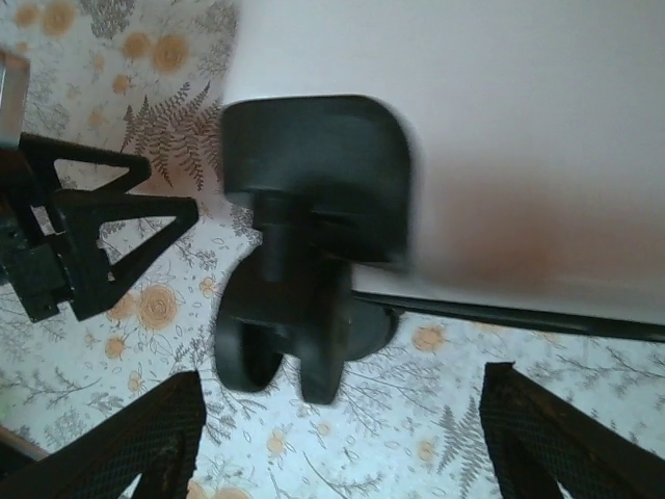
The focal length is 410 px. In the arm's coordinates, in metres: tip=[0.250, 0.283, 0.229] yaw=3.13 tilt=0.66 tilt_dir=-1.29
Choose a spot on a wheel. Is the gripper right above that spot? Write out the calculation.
Wheel: at (301, 343)
Spot straight below the gripper: (404, 338)
Offset right in the picture ≈ -0.022 m
Offset up in the picture ≈ 0.008 m
Picture right, in the arm's axes = (cos(yaw), sin(yaw)) = (cos(3.13), sin(3.13)) = (-1.000, 0.012)
Picture up, in the arm's axes = (-sin(yaw), cos(yaw)) = (-0.012, -1.000)
Move = offset right × picture right + offset up × picture up = -0.022 × (-1.000, 0.012) + 0.008 × (-0.012, -1.000) = (0.022, -0.008) m
Target = tip + move = (0.250, 0.283) + (0.022, -0.008) = (0.272, 0.275) m
Distance to move = √(0.022² + (-0.008)²) = 0.023 m
Lined up (within 0.02 m)? 0.023 ≥ 0.02, so no
